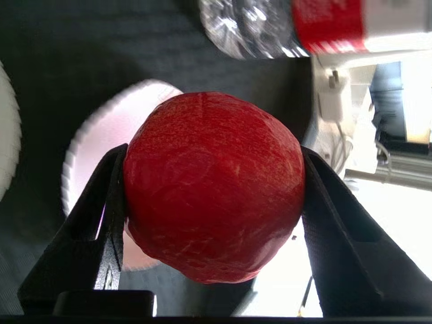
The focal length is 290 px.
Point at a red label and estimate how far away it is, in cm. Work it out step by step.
Pixel: (303, 22)
Opposite edges: (294, 27), (363, 25)
Size in pixels = sqrt((363 - 294)**2 + (27 - 25)**2) = 69 px
Actual size ~ 3.2 cm
Depth = focal length * actual size / size in pixels = 290 * 3.2 / 69 = 13.4 cm
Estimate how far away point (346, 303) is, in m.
0.08
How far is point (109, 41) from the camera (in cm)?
14.7
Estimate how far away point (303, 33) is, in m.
0.15
